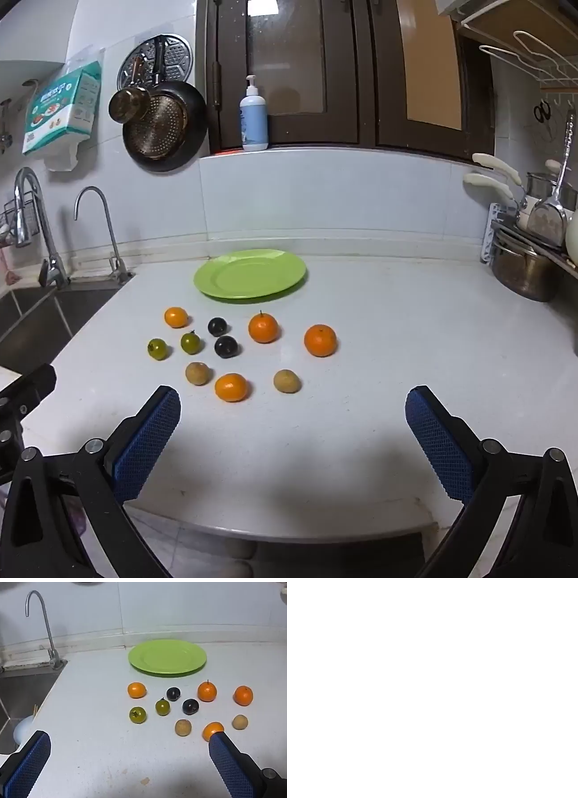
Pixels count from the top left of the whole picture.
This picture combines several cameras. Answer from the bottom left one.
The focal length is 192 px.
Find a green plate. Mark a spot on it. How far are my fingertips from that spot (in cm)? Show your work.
Where the fingertips would meet: pixel (129, 728), depth ≈ 13.1 cm
Green plate: pixel (167, 657), depth ≈ 54.6 cm
Ahead = object depth − fingertip depth = 54.6 − 13.1 = 41.5 cm
Right of the fingertips ≈ 10.9 cm
Down from the fingertips ≈ -9.4 cm
Straight-line distance = √(ahead² + right² + down²) = √(41.5² + 10.9² + (-9.4)²) = 43.9 cm
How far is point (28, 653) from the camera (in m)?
0.663
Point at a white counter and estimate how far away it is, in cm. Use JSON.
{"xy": [101, 763], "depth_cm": 26.6}
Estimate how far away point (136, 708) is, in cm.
33.3
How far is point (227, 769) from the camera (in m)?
0.078
